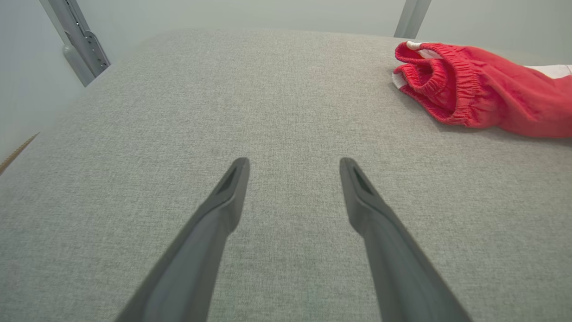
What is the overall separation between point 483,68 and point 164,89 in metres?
0.337

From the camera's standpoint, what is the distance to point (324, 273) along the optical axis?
6.02 inches

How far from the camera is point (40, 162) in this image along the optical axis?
198 millimetres

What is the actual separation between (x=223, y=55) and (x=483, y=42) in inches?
33.21

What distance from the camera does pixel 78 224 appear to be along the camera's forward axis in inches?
6.35

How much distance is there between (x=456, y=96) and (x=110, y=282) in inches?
12.53

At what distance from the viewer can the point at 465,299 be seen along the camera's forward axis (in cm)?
14.9

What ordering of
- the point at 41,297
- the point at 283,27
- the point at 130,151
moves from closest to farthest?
the point at 41,297 < the point at 130,151 < the point at 283,27

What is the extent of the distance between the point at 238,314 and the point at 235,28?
1.393ft

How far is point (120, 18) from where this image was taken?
2.142 feet

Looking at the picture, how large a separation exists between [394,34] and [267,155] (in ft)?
2.338

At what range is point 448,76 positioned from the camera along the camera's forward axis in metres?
0.217

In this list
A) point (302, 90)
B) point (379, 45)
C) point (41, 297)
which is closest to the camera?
point (41, 297)

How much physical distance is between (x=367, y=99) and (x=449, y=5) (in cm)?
64.8

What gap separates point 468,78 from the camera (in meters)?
0.200

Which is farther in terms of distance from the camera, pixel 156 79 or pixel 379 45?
pixel 379 45

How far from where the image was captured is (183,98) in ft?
0.815

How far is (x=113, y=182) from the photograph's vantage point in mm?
181

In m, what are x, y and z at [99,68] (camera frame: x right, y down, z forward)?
(-0.646, -0.319, 0.748)

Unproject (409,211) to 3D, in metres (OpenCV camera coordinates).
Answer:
(0.097, 0.039, 0.176)

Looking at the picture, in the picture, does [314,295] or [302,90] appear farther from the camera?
[302,90]

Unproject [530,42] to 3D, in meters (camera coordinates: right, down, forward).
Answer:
(0.801, -0.386, 0.668)

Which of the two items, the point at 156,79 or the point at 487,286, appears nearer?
the point at 487,286
